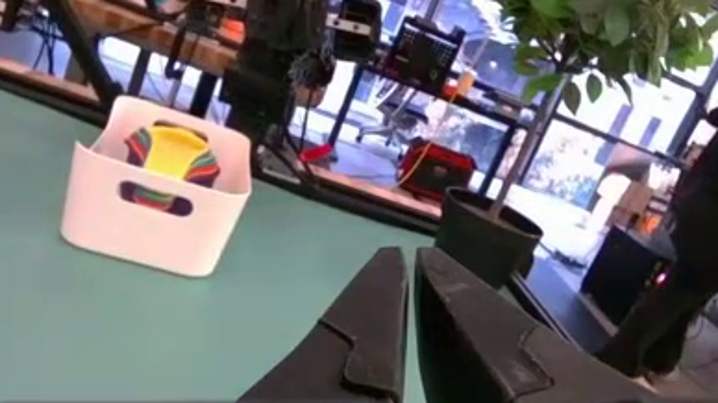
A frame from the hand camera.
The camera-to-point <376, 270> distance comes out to 9.3 cm.
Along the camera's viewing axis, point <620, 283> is 329.1 cm out.
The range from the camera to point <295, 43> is 67.6 cm.
